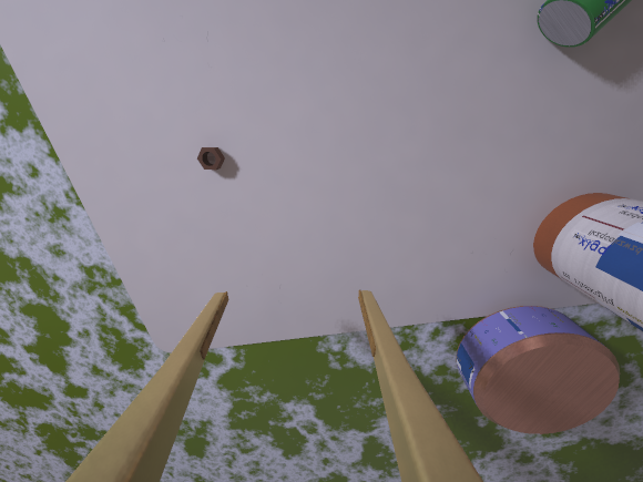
pre-approach end effector alignment for the can @ <537, 370> (inches): right: 6; down: 2
wrist frame vert delta from the gripper's centerline to the battery @ <592, 0> (inches): up: 5
pixel <192, 145> offset above or below gripper aim (wrist camera) (inches): up: 3
nearer jaws the nut @ <204, 157> vs pixel <7, 186>: nut @ <204, 157>
